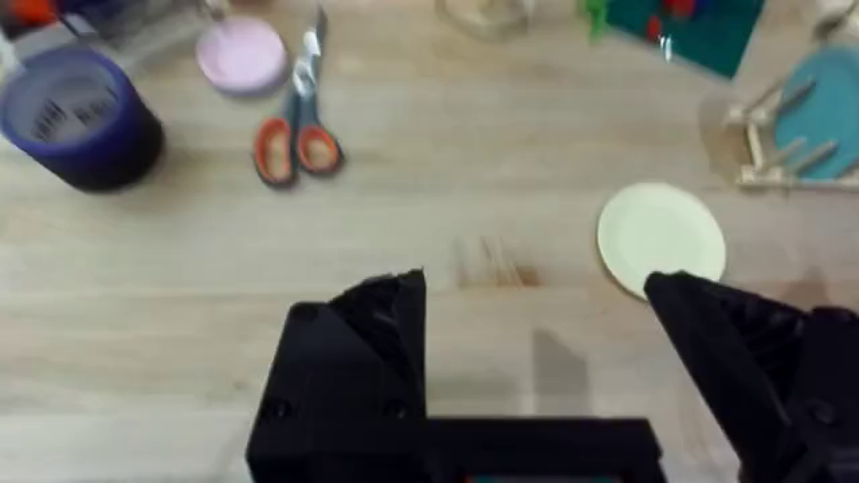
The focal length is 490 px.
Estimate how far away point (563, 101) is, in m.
0.491
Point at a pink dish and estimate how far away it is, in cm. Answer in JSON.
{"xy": [242, 57], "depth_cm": 47.8}
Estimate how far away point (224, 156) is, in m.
0.450
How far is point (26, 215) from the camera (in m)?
0.420
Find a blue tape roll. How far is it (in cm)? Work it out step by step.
Pixel: (74, 114)
Edge pixels: (46, 168), (121, 69)
Size in the image = sqrt((121 - 46)^2 + (168 - 69)^2) = 124 px
Real size ≈ 9.7 cm
Distance = focal length * real size / size in the image = 490 * 9.7 / 124 = 38.3 cm
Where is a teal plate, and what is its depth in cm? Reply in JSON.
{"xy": [820, 91], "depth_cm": 42.2}
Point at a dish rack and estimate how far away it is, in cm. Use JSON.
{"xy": [777, 141], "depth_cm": 47.7}
